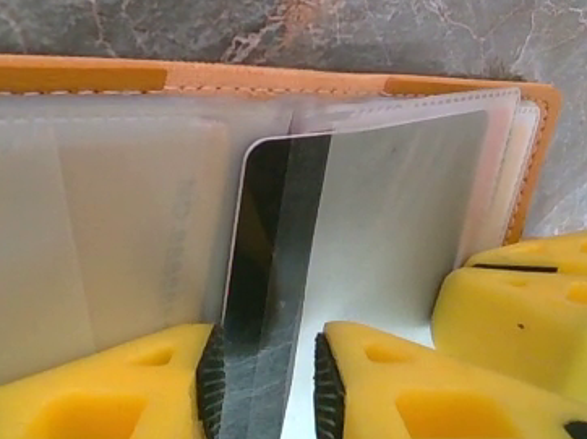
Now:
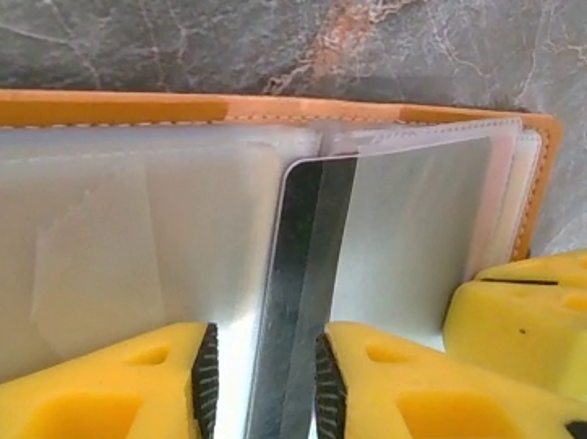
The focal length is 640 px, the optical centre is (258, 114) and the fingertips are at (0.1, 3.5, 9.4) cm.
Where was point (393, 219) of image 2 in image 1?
[374, 201]
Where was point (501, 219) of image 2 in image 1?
[496, 198]
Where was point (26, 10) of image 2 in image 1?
out of view
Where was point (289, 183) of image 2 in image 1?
[251, 165]
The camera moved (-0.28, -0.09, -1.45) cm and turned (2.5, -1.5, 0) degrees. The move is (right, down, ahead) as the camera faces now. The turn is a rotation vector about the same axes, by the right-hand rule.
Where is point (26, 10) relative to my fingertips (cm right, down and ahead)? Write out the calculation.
Same point in image 1: out of view, so can't triangulate
Depth ≈ 7.6 cm
Right of the camera = (x - centre x) · depth / focal length = (26 - 258) · 7.6 / 640 = -2.8 cm
Down from the camera = (y - centre y) · depth / focal length = (10 - 114) · 7.6 / 640 = -1.2 cm
From the fingertips = (right, down, depth) - fingertips = (-2.8, -1.2, 7.6) - (0.1, 3.5, 9.4) = (-2.9, -4.7, -1.8) cm
Between the fingers? no
